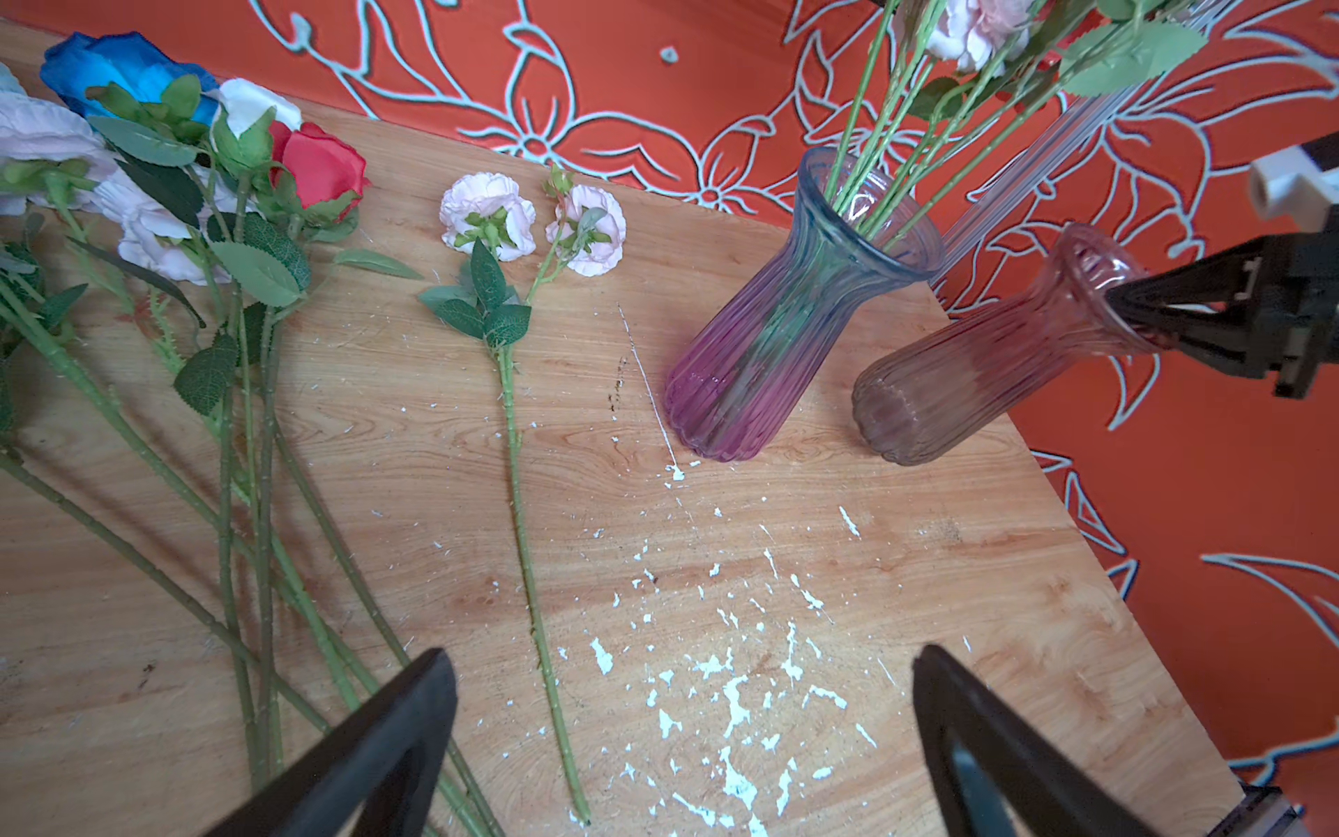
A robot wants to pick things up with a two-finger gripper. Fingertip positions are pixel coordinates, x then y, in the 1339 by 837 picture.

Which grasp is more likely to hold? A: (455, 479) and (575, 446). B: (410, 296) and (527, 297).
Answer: B

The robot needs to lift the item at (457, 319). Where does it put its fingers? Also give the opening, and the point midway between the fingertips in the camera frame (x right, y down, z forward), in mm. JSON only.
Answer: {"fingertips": [[421, 338], [538, 329]], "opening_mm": 88, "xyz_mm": [-153, -53, 370]}

